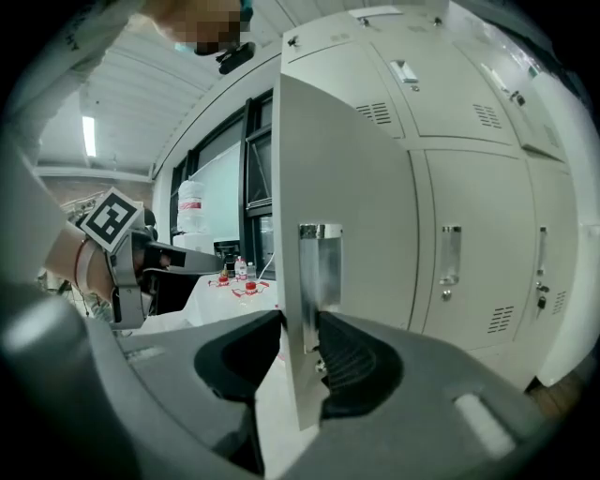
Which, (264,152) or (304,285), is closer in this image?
(304,285)

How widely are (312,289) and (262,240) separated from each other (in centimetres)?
151.1

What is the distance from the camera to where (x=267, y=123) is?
1.450 meters

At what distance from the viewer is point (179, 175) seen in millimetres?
2519

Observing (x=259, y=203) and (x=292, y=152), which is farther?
(x=259, y=203)

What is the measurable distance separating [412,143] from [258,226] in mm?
1477

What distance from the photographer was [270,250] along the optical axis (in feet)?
5.381

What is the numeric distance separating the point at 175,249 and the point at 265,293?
2.300ft

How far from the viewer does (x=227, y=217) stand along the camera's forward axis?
1661 mm

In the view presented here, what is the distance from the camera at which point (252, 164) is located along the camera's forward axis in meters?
1.401

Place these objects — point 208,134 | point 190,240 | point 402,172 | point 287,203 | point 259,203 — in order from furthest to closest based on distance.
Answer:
1. point 208,134
2. point 259,203
3. point 190,240
4. point 402,172
5. point 287,203

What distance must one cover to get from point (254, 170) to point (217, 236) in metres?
1.031

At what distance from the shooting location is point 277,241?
0.103 meters

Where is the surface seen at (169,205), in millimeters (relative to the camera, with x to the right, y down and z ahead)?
(-3007, -818, 2536)

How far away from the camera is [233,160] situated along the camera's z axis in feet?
5.157

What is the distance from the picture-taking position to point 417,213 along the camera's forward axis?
202mm

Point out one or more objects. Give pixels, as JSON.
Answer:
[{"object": "bright metal pull plate", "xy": [319, 267]}]

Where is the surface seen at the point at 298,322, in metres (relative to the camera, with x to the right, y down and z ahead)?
(-0.001, 0.065, 0.103)
